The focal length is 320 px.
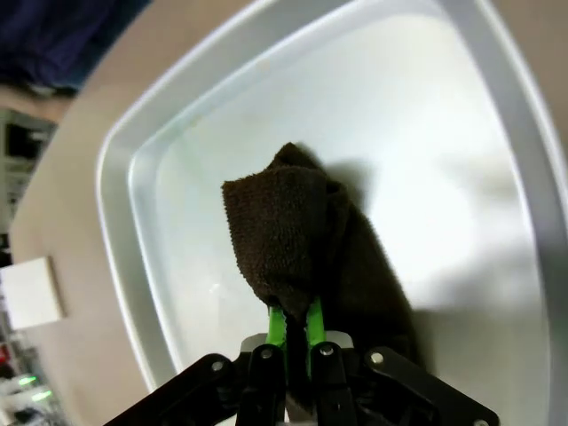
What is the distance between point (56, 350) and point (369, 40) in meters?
0.754

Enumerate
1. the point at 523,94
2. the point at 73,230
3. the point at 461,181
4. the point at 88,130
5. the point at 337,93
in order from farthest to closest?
the point at 73,230 > the point at 88,130 > the point at 337,93 > the point at 461,181 > the point at 523,94

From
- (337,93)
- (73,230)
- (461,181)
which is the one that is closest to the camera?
(461,181)

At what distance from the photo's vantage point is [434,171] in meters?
0.131

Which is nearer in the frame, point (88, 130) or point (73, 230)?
point (88, 130)

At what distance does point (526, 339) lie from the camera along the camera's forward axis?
0.109 m

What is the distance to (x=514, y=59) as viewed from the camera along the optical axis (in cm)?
8.8

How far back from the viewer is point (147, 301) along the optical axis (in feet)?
0.817

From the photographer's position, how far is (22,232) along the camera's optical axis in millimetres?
576

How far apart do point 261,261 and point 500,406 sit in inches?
5.47

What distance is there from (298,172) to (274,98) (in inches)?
2.77

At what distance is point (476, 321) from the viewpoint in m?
0.124

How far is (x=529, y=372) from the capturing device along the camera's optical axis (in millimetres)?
107

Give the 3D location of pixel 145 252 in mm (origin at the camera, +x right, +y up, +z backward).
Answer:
(-115, -28, -253)

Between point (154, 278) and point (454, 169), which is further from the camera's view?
point (154, 278)

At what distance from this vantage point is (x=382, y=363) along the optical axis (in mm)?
89

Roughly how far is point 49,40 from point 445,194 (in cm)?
46.5

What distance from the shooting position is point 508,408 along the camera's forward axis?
112 mm

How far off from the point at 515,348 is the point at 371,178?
0.107 metres

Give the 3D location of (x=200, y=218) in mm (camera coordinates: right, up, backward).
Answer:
(-56, 0, -213)

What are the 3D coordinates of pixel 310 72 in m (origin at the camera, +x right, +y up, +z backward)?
(0.014, 0.078, -0.160)

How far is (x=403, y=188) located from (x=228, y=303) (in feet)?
0.432

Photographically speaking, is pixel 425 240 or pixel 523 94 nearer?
pixel 523 94
